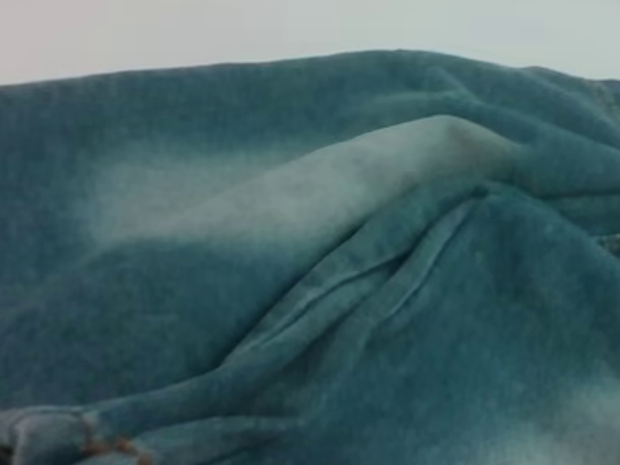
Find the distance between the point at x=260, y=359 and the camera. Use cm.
25.9 cm.

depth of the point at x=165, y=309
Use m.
0.284 m.

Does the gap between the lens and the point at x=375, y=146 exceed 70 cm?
No.

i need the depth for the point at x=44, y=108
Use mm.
344 mm.

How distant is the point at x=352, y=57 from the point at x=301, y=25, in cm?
9.4 cm.

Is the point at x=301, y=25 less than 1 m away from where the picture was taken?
Yes.

